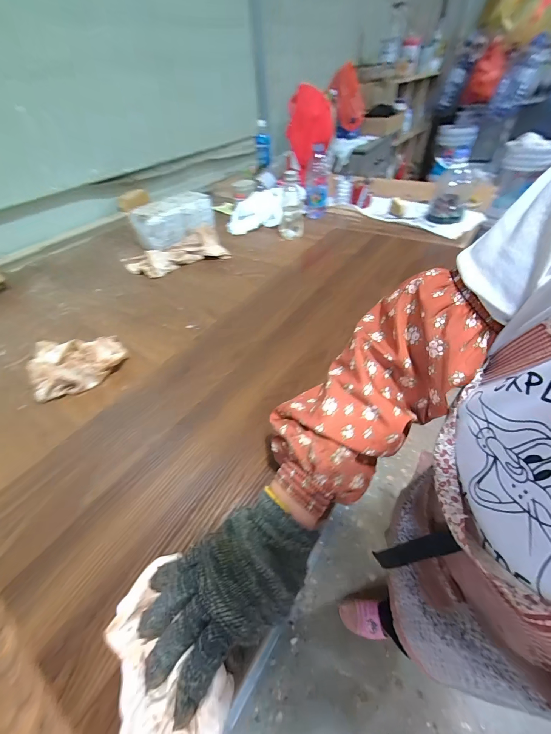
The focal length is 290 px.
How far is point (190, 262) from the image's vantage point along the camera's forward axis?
790mm

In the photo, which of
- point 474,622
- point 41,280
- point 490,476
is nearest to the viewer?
point 490,476

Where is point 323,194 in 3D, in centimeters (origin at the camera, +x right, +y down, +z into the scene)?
(15.5, -55.9, 93.5)

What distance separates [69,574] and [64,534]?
4.2 cm

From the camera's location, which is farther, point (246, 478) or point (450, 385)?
point (246, 478)

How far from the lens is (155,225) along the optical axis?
0.80 m

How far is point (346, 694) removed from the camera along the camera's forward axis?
80.5 cm

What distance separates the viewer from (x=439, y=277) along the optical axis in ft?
0.81

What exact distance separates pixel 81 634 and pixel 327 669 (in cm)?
94.3

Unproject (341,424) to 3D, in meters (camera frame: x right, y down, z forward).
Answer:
(0.061, 0.053, 0.264)

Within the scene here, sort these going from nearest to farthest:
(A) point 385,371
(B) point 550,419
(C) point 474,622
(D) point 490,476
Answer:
1. (B) point 550,419
2. (D) point 490,476
3. (A) point 385,371
4. (C) point 474,622

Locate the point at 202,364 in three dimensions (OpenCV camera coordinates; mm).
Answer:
(-127, -4, 492)

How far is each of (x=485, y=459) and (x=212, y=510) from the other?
0.872 ft

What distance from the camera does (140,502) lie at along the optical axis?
0.33 meters

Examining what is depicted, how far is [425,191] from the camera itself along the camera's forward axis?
1.08 m

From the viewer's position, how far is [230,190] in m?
1.23

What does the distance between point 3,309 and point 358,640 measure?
134.3 centimetres

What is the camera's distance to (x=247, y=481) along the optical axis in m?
0.34

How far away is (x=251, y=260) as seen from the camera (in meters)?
0.79

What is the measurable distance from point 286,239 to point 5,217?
0.92 metres

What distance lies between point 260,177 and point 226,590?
1232 mm

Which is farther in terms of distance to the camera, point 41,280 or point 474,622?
point 41,280

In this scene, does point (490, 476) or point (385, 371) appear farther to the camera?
point (385, 371)
